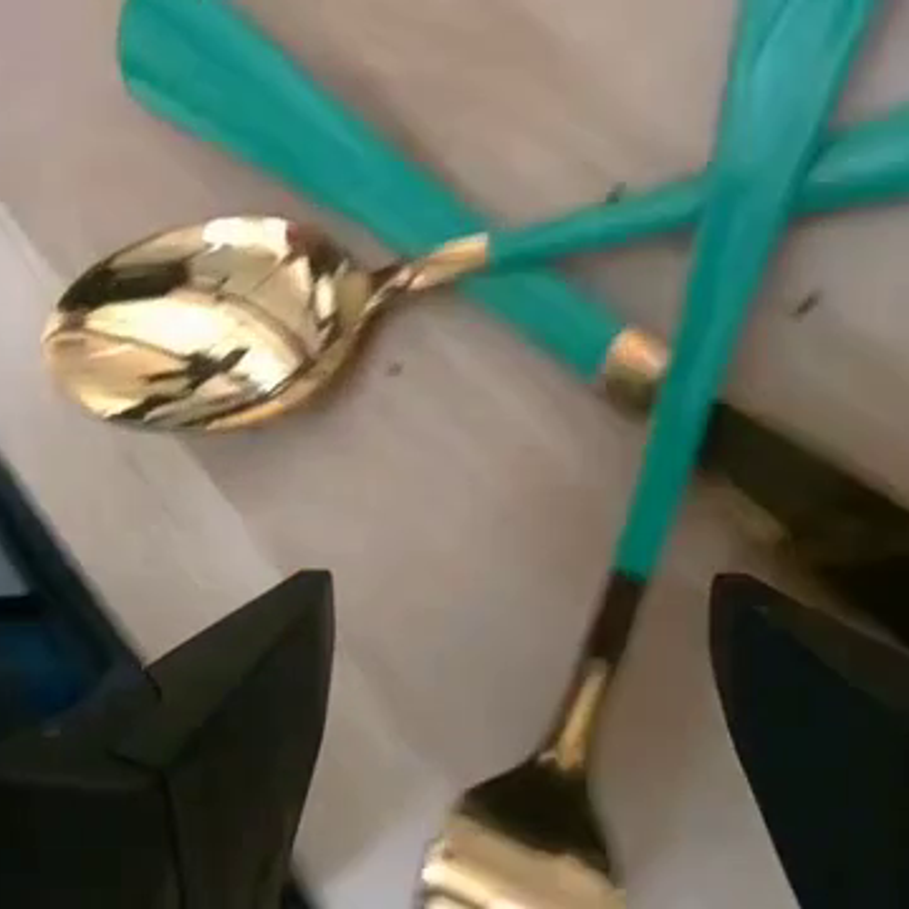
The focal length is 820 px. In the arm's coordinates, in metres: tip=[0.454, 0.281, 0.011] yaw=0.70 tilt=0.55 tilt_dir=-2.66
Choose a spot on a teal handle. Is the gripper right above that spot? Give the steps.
Teal handle: pixel (794, 46)
Going straight down, the gripper lands at: (548, 580)
Offset right in the picture ≈ 0.026 m
Offset up in the picture ≈ 0.067 m
Picture right, in the arm's axes = (cos(yaw), sin(yaw)) = (cos(0.70), sin(0.70)) = (0.765, 0.644)
Picture up, in the arm's axes = (-sin(yaw), cos(yaw)) = (-0.644, 0.765)
Move = offset right × picture right + offset up × picture up = 0.026 × (0.765, 0.644) + 0.067 × (-0.644, 0.765) = (-0.023, 0.068) m
Target = tip + move = (0.454, 0.281) + (-0.023, 0.068) = (0.431, 0.349) m
Distance to move = √((-0.023)² + 0.068²) = 0.072 m
Lined up (within 0.02 m)? 0.072 ≥ 0.02, so no
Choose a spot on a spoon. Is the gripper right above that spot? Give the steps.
Spoon: pixel (205, 329)
Going straight down, the gripper lands at: (548, 580)
Offset right in the picture ≈ -0.048 m
Offset up in the picture ≈ 0.034 m
Picture right, in the arm's axes = (cos(yaw), sin(yaw)) = (cos(0.70), sin(0.70)) = (0.765, 0.644)
Picture up, in the arm's axes = (-sin(yaw), cos(yaw)) = (-0.644, 0.765)
Move = offset right × picture right + offset up × picture up = -0.048 × (0.765, 0.644) + 0.034 × (-0.644, 0.765) = (-0.059, -0.005) m
Target = tip + move = (0.454, 0.281) + (-0.059, -0.005) = (0.395, 0.276) m
Distance to move = √((-0.059)² + (-0.005)²) = 0.059 m
Lined up (within 0.02 m)? 0.059 ≥ 0.02, so no
